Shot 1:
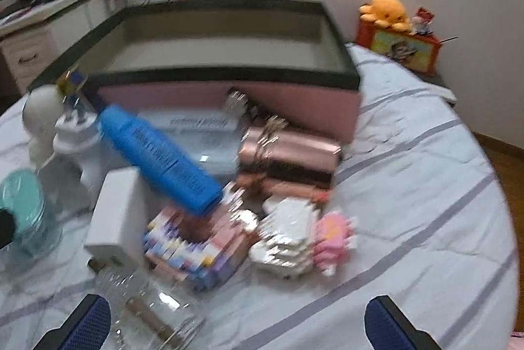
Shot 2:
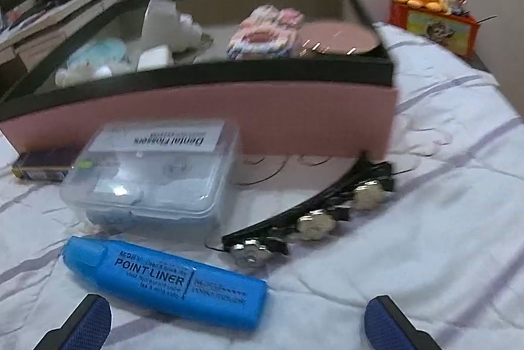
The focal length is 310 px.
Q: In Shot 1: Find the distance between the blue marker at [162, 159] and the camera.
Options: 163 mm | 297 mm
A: 163 mm
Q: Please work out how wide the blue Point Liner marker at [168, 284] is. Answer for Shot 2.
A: 25 mm
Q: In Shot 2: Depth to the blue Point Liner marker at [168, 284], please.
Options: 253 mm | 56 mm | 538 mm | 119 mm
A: 119 mm
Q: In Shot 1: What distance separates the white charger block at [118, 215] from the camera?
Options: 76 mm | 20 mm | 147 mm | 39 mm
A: 147 mm
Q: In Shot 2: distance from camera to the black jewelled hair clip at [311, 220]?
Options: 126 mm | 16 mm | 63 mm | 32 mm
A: 126 mm
